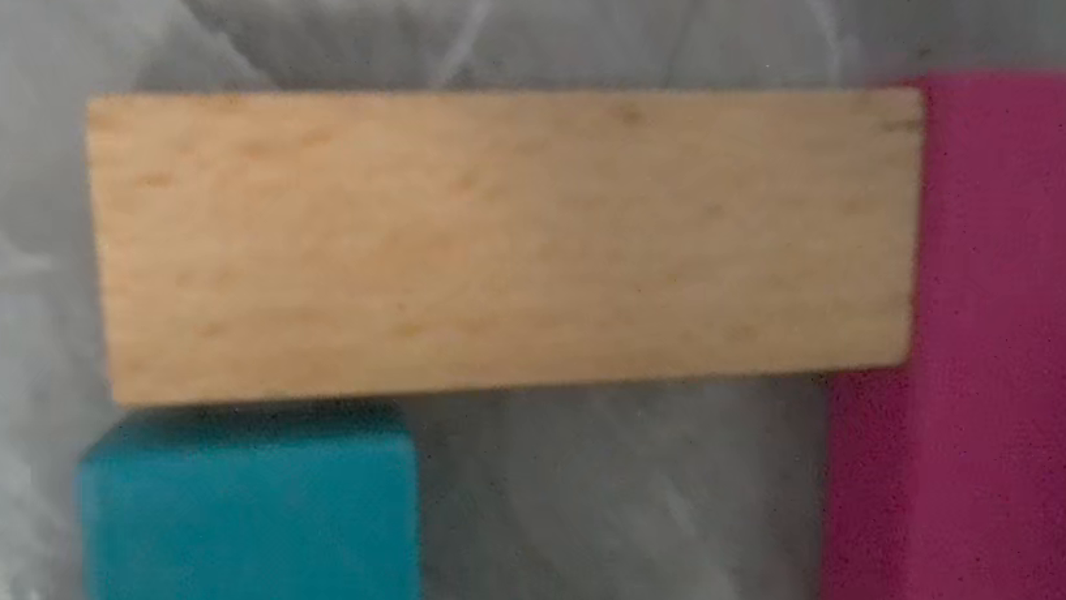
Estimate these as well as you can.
If the photo were cut along a vertical line running between the magenta block at (1009,287) and the long tan block at (506,241), which piece would hold the long tan block at (506,241), the right or left one?
left
Where, right or left, would the magenta block at (1009,287) be in a top-bottom flipped copy of the picture?
right
